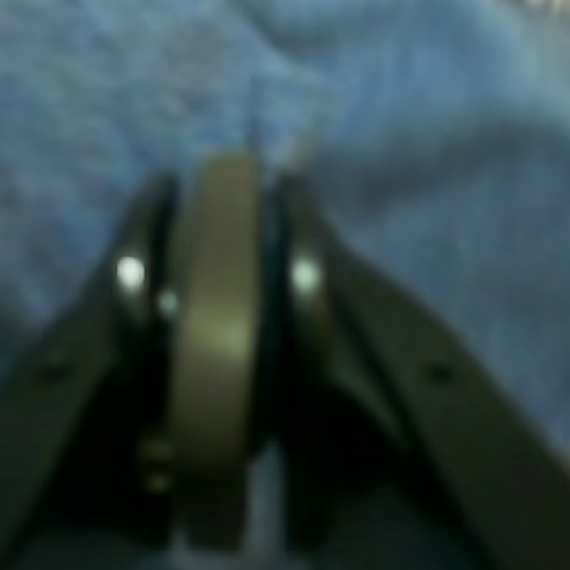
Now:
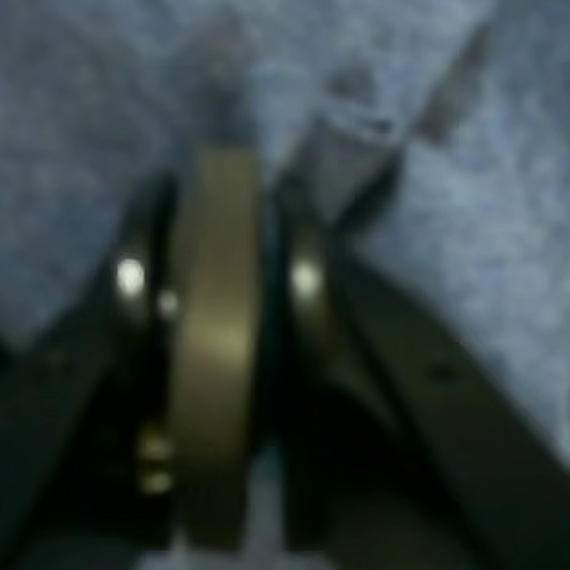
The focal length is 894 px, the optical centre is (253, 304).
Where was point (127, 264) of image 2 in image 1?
on the gripper
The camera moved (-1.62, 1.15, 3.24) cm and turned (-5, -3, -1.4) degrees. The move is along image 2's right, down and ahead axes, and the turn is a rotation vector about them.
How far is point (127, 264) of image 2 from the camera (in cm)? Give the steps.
Match in image 1: it moves with the camera, so can't triangulate
Estimated depth ≈ 9.6 cm
